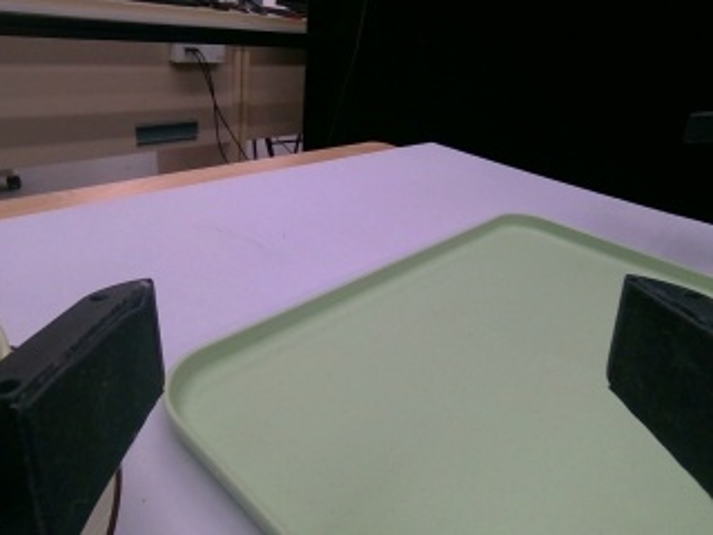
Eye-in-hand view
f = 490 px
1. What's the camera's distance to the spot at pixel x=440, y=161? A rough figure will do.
0.64 m.
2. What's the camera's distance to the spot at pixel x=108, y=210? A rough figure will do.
0.38 m.
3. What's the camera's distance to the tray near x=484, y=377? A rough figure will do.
0.25 m.
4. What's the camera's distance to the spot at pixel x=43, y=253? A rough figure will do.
0.31 m.
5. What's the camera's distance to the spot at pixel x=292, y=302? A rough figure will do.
0.30 m.
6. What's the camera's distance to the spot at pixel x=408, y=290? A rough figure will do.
0.32 m.
